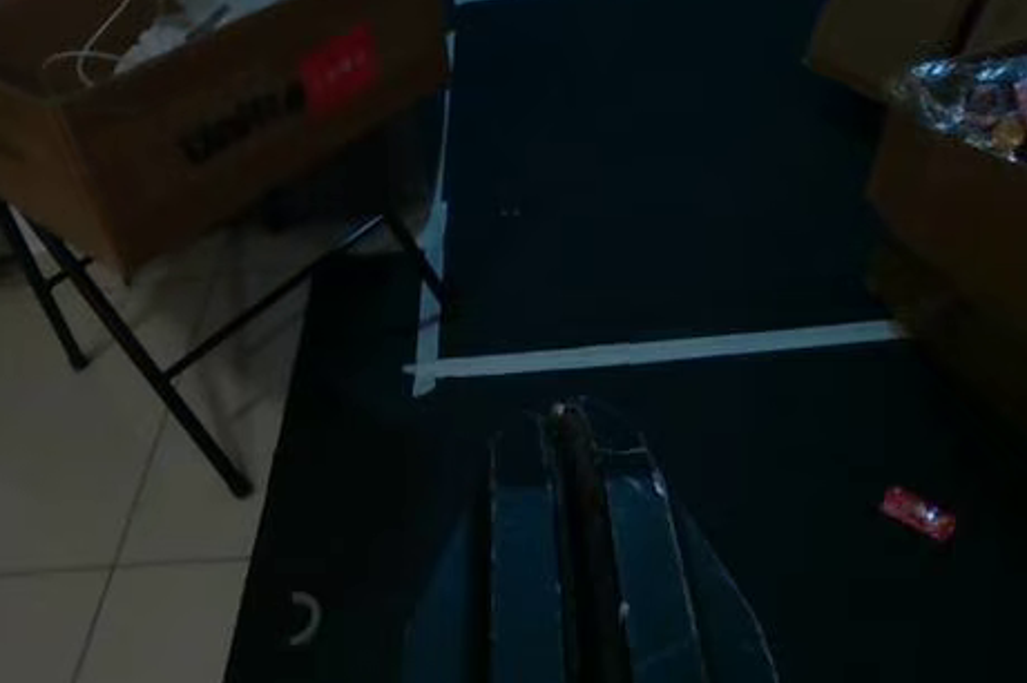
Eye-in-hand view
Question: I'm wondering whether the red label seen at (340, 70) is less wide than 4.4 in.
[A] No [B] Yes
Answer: [B]

